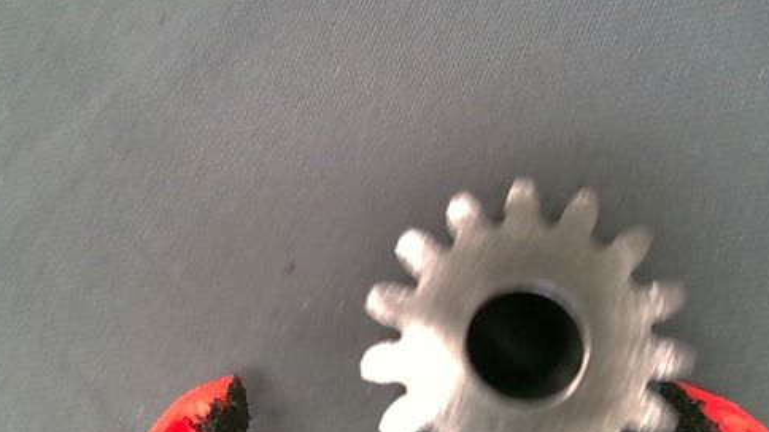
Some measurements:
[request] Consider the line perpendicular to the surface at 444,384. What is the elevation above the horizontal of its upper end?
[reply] 81 deg
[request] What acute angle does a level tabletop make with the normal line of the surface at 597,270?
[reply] 76 deg
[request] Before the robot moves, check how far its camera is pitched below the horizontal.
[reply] 81 deg
